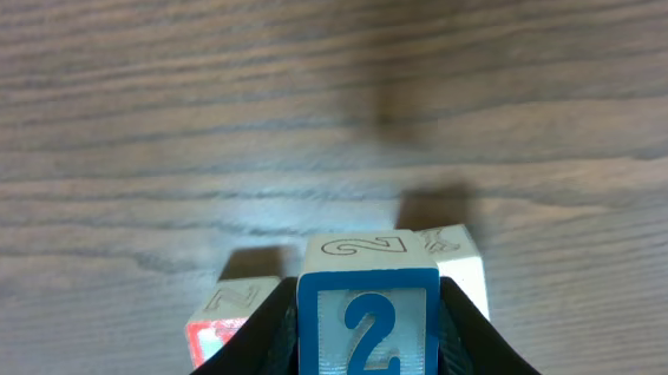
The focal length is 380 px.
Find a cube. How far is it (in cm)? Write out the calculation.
Position in the image: (450, 247)
Edge pixels: (438, 227), (488, 304)
Size in pixels = √((488 − 438)² + (304 − 227)²) = 92 px
True size ≈ 3.5 cm
Depth = focal length × true size ÷ size in pixels = 380 × 3.5 ÷ 92 = 14.5 cm
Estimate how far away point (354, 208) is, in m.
0.164
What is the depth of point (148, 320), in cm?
18.1
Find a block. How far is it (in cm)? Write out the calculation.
Position in the image: (368, 278)
Edge pixels: (298, 302), (438, 302)
Size in pixels = 438 − 298 = 140 px
True size ≈ 3.0 cm
Depth = focal length × true size ÷ size in pixels = 380 × 3.0 ÷ 140 = 8.1 cm
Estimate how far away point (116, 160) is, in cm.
16.3
